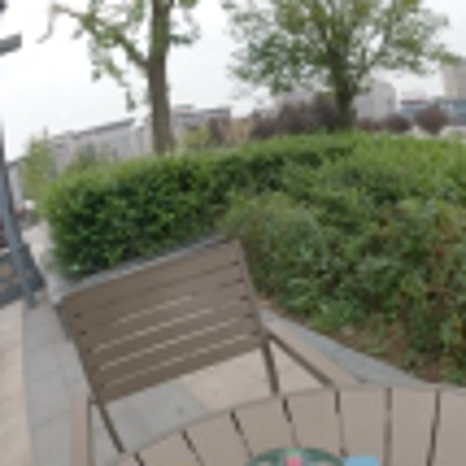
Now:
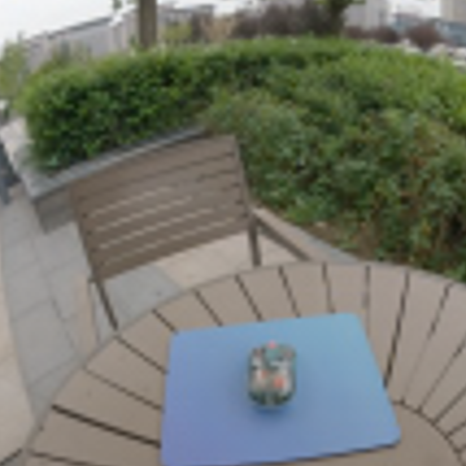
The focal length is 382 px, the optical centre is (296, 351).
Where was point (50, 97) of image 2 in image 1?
[67, 201]
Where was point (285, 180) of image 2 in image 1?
[307, 286]
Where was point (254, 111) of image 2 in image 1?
[271, 214]
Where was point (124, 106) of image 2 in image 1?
[142, 213]
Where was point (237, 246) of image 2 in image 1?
[256, 362]
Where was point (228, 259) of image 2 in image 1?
[253, 373]
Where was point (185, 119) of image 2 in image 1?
[205, 228]
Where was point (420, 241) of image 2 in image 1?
[452, 338]
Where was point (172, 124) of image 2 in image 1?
[192, 232]
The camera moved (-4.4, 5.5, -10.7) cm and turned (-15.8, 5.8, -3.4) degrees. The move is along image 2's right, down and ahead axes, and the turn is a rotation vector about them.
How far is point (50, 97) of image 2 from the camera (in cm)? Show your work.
In image 1: (67, 201)
Lens distortion: too large to triangulate
Estimated depth ~ 198.9 cm
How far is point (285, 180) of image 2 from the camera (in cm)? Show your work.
In image 1: (307, 286)
Lens distortion: too large to triangulate
Estimated depth ~ 220.8 cm
